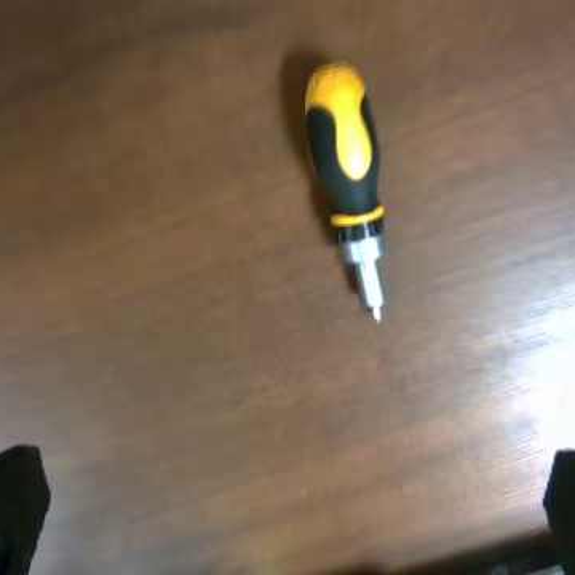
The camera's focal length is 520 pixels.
Q1. What is the distance that the fingertips are from the screwdriver at (x=337, y=109), in cm? Use a full sentence.
A1. The distance separating the screwdriver at (x=337, y=109) from the fingertips is 15.9 cm.

